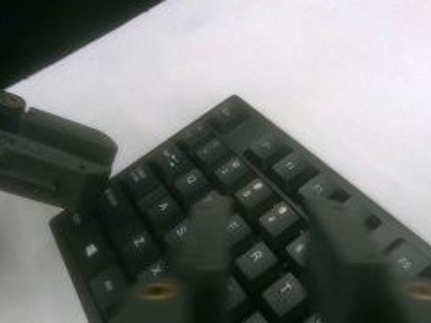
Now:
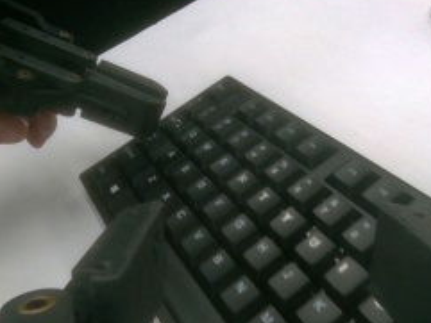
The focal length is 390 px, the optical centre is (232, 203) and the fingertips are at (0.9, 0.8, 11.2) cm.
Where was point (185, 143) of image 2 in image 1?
[180, 191]
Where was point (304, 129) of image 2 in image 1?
[336, 185]
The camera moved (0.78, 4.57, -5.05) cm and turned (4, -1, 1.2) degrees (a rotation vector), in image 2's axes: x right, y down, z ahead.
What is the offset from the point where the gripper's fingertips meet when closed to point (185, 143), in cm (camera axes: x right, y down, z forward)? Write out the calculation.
Same point in image 1: (180, 191)
Lens distortion: small
With the camera's turn undone = (180, 191) rotated by (-4, 1, -1.2) degrees = (187, 219)
Disparity in y = 219 - 143 = 76 px
Pixels from centre = 219 - 203 = 16 px
Depth = (focal length * move down - pixels from centre * move ahead) / disparity = (390 * 4.57 - 16 * (-5.05)) / 76 = (1782.3 - (-80.8)) / 76 = 1863.1 / 76 = 24.5 cm
Right of the camera = (x - centre x) * depth / focal length = (185 - 232) * 24.5 / 390 = -3.0 cm
Down from the camera = (y - centre y) * depth / focal length = (143 - 203) * 24.5 / 390 = -3.8 cm
From the fingertips = (right, down, depth) - fingertips = (-3.0, -3.8, 24.5) - (0.9, 0.8, 11.2) = (-3.9, -4.6, 13.3) cm
Between the fingers? no
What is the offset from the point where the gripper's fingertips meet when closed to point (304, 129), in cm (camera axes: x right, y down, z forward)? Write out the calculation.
Same point in image 1: (336, 185)
Lens distortion: small
With the camera's turn undone = (336, 185) rotated by (-4, 1, -1.2) degrees = (343, 210)
Disparity in y = 210 - 129 = 81 px
Pixels from centre = 210 - 203 = 7 px
Depth = (focal length * move down - pixels from centre * move ahead) / disparity = (390 * 4.57 - 7 * (-5.05)) / 81 = (1782.3 - (-35.35)) / 81 = 1817.65 / 81 = 22.4 cm
Right of the camera = (x - centre x) * depth / focal length = (304 - 232) * 22.4 / 390 = 4.1 cm
Down from the camera = (y - centre y) * depth / focal length = (129 - 203) * 22.4 / 390 = -4.3 cm
From the fingertips = (right, down, depth) - fingertips = (4.1, -4.3, 22.4) - (0.9, 0.8, 11.2) = (3.2, -5.1, 11.2) cm
Between the fingers? no
